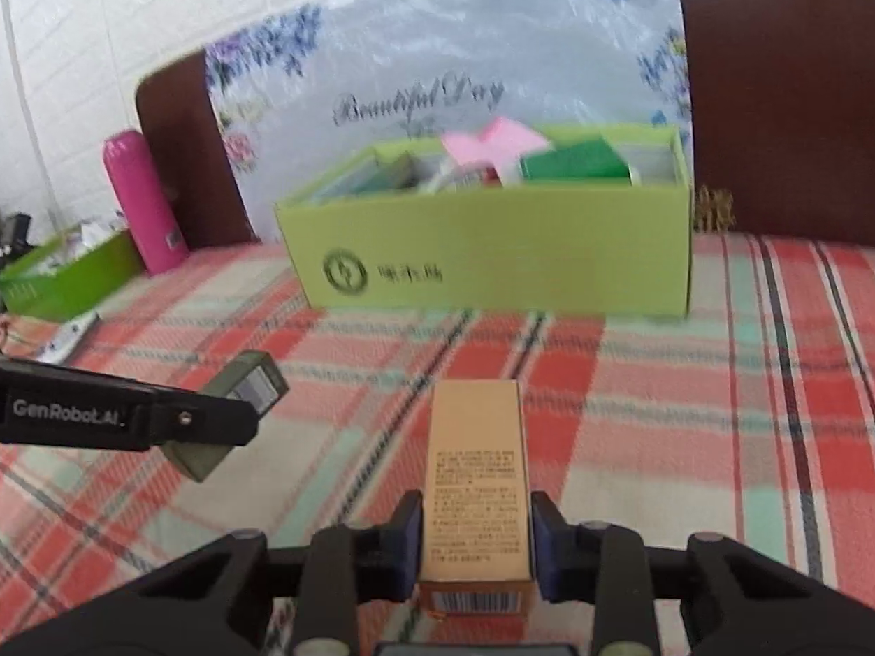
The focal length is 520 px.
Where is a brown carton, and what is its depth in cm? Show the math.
Location: (477, 497)
Endpoints: (425, 497), (528, 497)
Size in pixels = 528 - 425 = 103 px
True size ≈ 2.7 cm
Distance = focal length * true size / size in pixels = 520 * 2.7 / 103 = 13.6 cm
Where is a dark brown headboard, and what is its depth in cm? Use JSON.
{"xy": [804, 64], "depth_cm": 29.4}
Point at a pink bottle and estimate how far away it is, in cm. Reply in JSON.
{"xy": [128, 159], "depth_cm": 49.1}
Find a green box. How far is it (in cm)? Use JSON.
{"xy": [605, 247], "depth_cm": 28.8}
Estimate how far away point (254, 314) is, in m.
0.407
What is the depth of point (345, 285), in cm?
36.8
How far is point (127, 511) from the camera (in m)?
0.247
